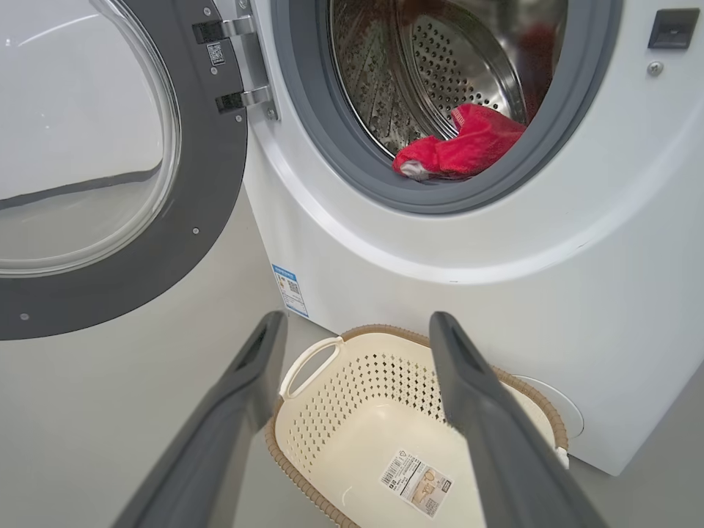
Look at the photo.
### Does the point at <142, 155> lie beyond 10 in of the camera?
Yes

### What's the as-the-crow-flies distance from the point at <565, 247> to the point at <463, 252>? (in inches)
4.1

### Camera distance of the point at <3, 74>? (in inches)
11.1

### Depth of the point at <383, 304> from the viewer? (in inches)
19.7

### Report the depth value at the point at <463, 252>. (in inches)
15.3

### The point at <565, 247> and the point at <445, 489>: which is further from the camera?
point at <445, 489>

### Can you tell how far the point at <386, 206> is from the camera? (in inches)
16.9

